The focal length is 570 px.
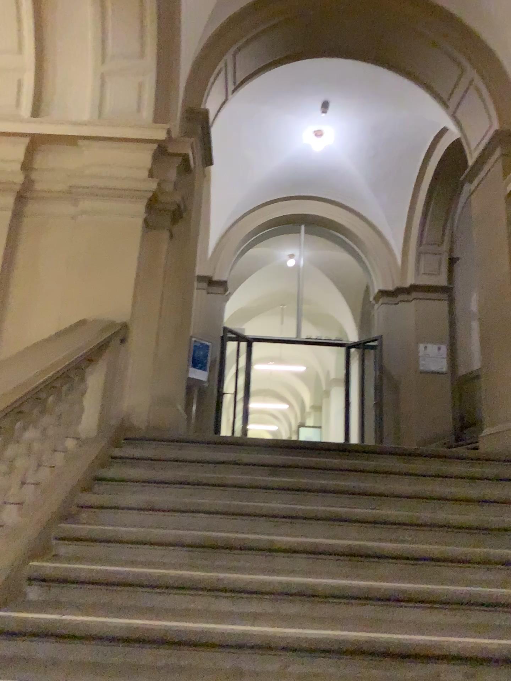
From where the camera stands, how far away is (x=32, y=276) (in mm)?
4672

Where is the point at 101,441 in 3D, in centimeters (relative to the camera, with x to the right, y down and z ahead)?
(-110, 73, 401)

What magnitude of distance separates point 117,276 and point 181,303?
653 millimetres

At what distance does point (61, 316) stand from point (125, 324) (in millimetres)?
542

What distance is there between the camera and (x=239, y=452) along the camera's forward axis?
13.5ft

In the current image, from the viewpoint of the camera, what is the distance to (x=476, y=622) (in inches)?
97.2

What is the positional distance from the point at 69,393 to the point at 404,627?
2305 mm

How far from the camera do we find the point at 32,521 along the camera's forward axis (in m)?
2.87

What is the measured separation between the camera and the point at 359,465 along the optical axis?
13.0ft

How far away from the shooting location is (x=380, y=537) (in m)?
3.12

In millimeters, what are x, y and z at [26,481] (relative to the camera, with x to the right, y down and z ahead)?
(-1176, 731, 2898)

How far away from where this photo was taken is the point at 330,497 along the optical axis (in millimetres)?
3523

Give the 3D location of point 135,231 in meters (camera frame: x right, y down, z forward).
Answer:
(-0.99, -0.88, 4.66)

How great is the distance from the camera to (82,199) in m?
4.72

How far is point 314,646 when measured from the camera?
7.71 ft
